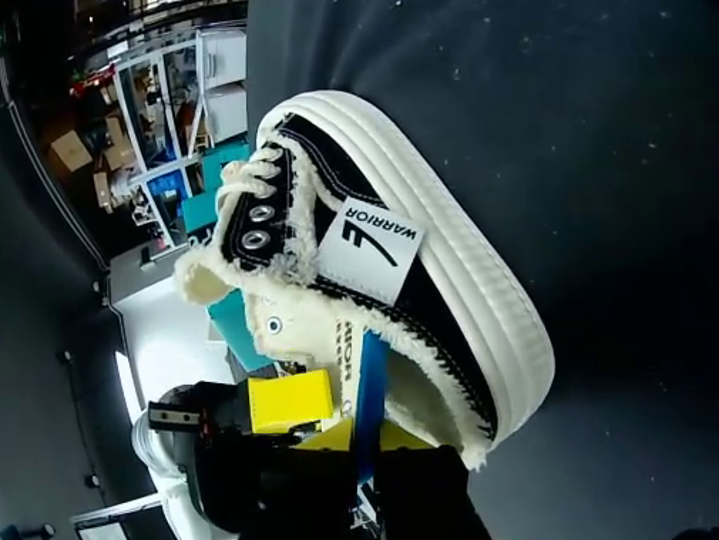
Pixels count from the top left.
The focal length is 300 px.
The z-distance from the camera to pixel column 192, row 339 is 304.2cm.
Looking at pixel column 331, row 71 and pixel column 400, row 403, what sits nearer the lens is pixel column 400, row 403.
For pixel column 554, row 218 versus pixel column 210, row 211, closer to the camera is pixel column 554, row 218.
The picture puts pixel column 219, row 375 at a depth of 291.9cm.
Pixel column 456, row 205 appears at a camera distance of 11.9cm.
